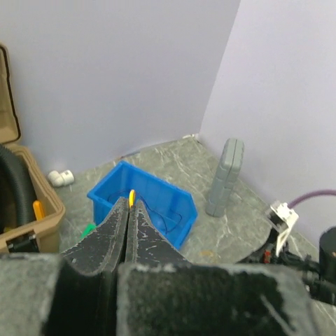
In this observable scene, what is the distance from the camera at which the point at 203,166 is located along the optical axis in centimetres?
101.5

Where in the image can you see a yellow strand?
(131, 197)

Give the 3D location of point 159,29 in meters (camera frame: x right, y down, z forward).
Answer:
(-0.021, -0.344, 0.753)

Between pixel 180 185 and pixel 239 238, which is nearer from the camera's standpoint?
pixel 239 238

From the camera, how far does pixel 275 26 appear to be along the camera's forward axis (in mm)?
793

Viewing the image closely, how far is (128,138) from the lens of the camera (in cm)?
94.0

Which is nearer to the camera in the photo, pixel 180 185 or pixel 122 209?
pixel 122 209

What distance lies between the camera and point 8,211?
2.172ft

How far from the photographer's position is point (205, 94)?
102.5cm

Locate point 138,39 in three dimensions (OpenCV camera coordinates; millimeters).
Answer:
(-72, -313, 733)

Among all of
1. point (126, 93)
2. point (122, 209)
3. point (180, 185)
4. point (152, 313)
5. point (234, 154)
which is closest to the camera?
point (152, 313)

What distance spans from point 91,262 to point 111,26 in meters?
0.695

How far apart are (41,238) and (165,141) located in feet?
1.972

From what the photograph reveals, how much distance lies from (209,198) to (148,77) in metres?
0.371

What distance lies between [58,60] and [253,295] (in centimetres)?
70.5

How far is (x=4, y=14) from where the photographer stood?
0.525 metres

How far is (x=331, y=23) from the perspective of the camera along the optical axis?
27.29 inches

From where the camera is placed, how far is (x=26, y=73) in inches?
24.38
